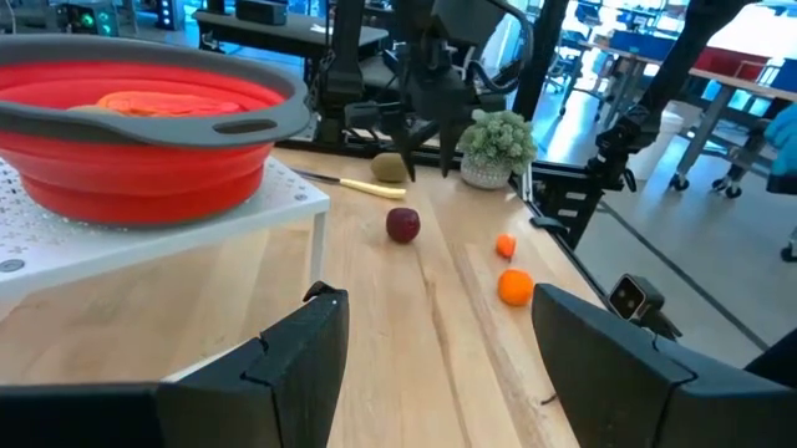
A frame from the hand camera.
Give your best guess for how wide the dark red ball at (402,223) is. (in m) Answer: 0.044 m
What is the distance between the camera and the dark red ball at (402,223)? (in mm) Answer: 527 mm
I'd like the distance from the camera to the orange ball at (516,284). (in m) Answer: 0.463 m
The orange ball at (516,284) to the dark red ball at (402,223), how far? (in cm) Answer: 16.1 cm
